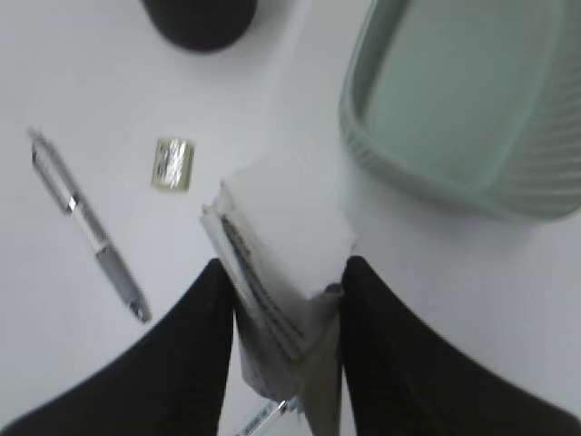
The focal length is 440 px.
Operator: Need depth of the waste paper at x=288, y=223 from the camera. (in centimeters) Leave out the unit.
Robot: 11.0
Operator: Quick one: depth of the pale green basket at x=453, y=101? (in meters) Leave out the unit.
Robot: 0.314
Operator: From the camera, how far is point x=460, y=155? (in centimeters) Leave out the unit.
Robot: 31.4
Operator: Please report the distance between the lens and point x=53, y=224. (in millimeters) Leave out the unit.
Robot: 299
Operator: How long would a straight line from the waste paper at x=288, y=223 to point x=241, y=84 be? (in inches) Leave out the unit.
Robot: 8.5
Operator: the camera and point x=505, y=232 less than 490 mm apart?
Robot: yes
